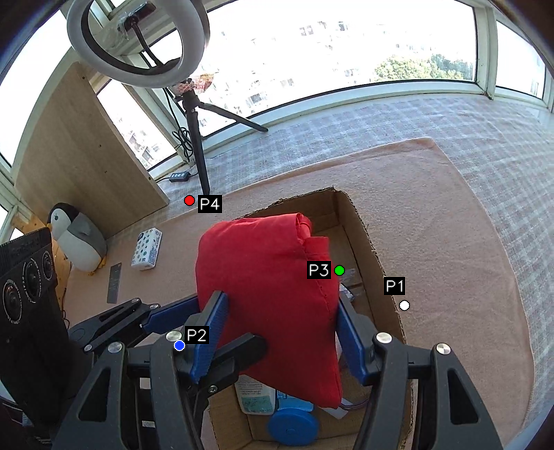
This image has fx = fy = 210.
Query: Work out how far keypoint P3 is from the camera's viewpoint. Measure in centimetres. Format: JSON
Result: {"answer_cm": 22.8}
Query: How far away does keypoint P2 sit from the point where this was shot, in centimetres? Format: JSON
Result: {"answer_cm": 6.9}
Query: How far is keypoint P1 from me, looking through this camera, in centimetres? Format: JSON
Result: {"answer_cm": 19.0}
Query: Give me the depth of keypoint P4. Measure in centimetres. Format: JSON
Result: {"answer_cm": 39.4}
